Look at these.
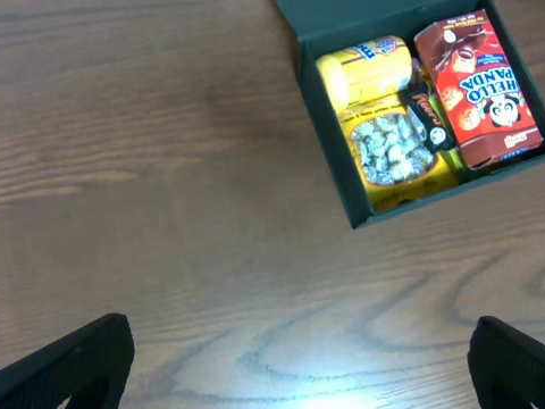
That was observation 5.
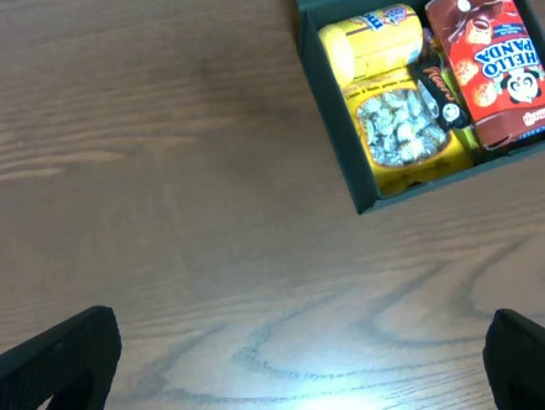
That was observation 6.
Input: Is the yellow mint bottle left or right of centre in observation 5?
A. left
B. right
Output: B
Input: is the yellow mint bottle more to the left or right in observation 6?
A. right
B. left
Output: A
